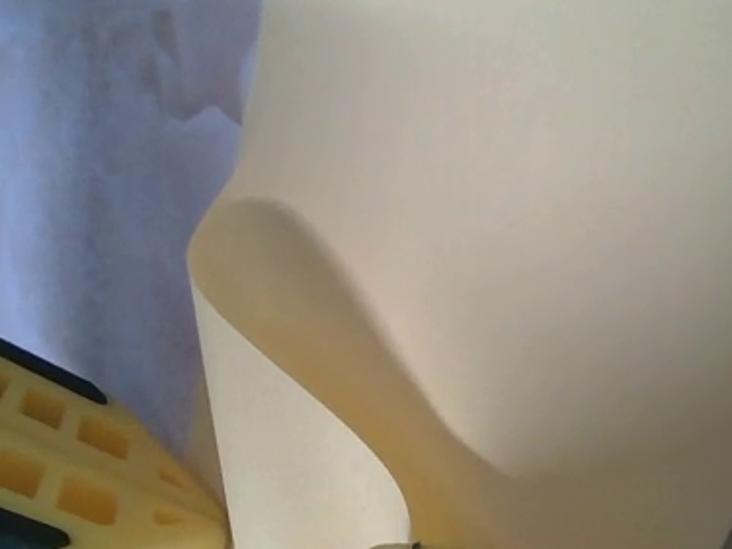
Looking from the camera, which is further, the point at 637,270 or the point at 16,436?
the point at 16,436

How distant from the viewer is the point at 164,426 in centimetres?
16.3

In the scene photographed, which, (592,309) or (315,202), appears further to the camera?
(315,202)

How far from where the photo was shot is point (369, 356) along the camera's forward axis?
0.358 ft

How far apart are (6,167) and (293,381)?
0.157 metres

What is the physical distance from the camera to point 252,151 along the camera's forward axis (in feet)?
0.434

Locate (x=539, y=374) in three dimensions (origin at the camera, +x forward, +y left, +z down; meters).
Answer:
(0.088, -0.020, 0.012)

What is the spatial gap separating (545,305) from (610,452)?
18 millimetres

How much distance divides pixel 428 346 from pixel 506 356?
0.043 ft

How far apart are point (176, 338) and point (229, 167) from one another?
0.040 metres

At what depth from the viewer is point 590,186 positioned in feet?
0.269

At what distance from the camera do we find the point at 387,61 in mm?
106

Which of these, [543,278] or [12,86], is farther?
[12,86]

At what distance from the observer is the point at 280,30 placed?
124 mm

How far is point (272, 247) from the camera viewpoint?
4.91 inches

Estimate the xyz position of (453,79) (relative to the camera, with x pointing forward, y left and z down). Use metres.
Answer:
(0.096, -0.011, -0.024)

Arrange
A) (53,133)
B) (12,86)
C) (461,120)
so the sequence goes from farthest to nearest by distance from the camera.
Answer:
(12,86)
(53,133)
(461,120)

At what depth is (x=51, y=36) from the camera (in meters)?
0.200

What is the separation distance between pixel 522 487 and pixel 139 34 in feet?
0.402

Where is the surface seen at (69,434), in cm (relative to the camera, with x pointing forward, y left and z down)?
(13.7, 5.2, 2.8)

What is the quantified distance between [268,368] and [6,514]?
0.042 metres

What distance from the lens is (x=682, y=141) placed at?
0.074 metres

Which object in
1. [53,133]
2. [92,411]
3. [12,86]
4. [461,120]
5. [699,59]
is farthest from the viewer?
[12,86]
